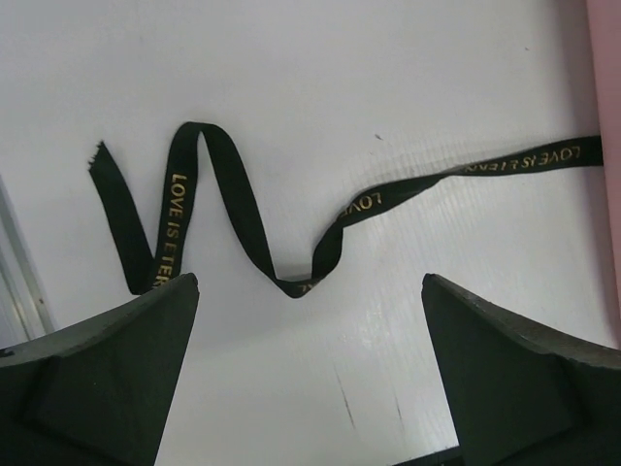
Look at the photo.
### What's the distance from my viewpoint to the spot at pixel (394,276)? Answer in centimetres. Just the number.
30.5

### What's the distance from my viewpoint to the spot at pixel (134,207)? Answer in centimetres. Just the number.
29.4

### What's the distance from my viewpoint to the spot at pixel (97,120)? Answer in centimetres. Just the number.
28.8

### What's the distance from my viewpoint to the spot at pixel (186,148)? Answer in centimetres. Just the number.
28.6

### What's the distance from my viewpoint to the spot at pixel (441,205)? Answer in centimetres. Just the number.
30.0

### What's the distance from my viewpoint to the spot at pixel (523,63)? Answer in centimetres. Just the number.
29.1

